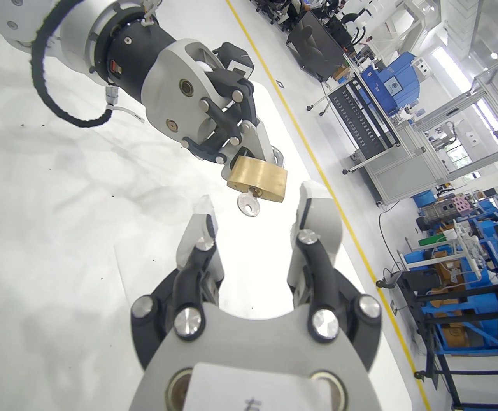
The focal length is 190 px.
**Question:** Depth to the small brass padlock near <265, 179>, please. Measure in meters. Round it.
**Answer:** 0.15 meters

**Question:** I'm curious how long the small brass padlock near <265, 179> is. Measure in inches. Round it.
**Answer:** 2 inches

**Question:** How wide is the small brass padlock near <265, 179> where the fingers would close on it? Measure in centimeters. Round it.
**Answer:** 3 centimeters

